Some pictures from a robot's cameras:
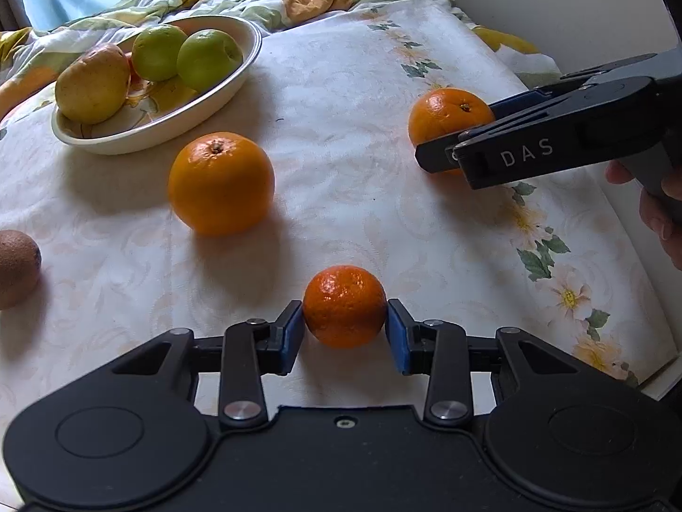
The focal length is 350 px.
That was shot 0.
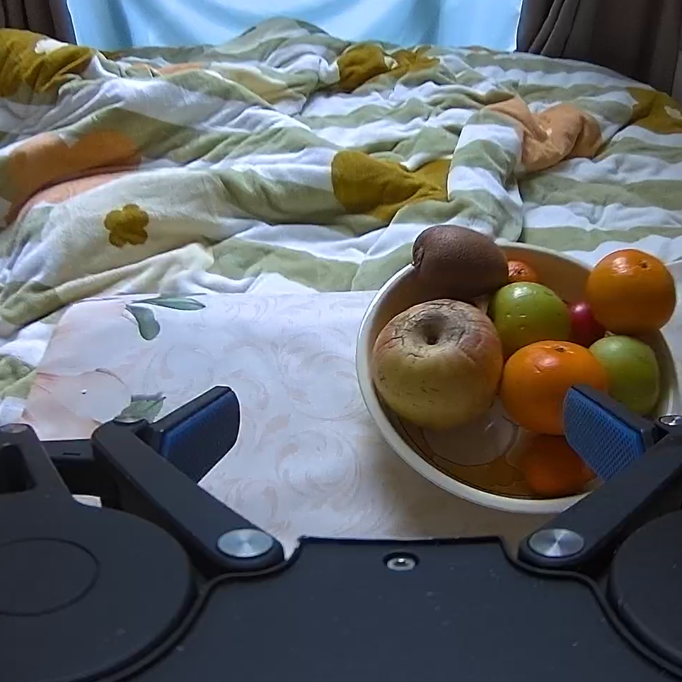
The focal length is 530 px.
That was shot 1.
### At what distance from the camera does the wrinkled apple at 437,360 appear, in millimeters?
Approximately 255 mm

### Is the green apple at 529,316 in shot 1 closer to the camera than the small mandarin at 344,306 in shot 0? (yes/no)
No

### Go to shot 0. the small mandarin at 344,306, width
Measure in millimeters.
Approximately 32 mm

